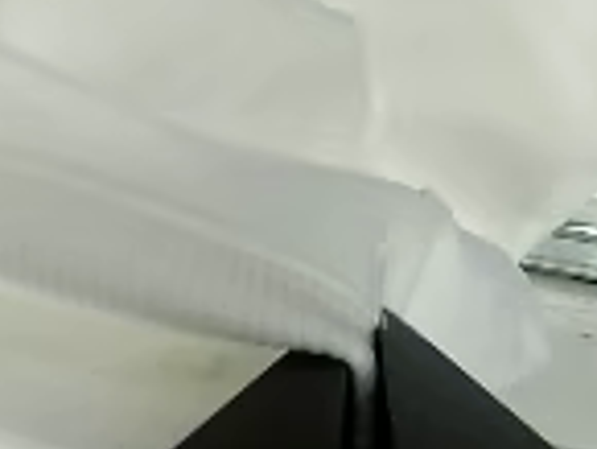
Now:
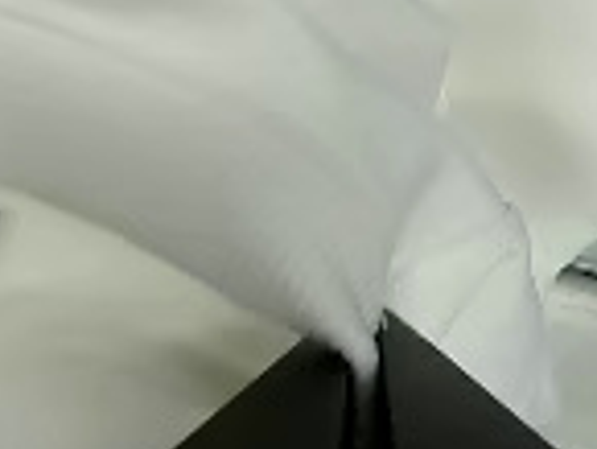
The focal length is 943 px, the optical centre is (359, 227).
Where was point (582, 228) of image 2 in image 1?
[525, 228]
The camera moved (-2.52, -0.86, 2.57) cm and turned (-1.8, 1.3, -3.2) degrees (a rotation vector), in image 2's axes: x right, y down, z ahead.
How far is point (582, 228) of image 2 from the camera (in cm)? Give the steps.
Same point in image 1: (525, 228)
Lens distortion: small
Corrected for the turn = (525, 228) rotated by (1.8, -1.3, 3.2) degrees = (504, 207)
Shift in x = 504 - 582 = -78 px
Pixels from centre = 504 - 359 = 145 px
Depth = (focal length * move right - pixels from centre * move ahead) / shift = (943 * (-2.52) - 145 * 2.57) / (-78) = (-2376.36 - 372.65) / (-78) = -2749.01 / (-78) = 35.2 cm
